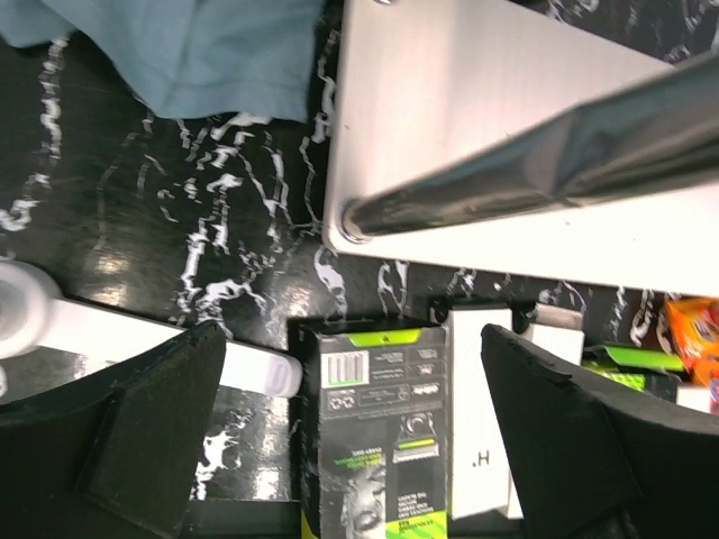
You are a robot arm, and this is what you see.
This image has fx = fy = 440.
Query: My fingers vs the white bar at pixel (93, 331): how far apart, left to right? No need to be exact.
Result: 16 cm left.
Query: Can you tell which is nearer the fingertips, the green-labelled black box at pixel (373, 395) or the teal shirt at pixel (198, 58)?
Result: The green-labelled black box.
Query: If I'm looking through this camera, how far away is the white bar at pixel (93, 331)? No need to be exact.
Result: 27 cm.
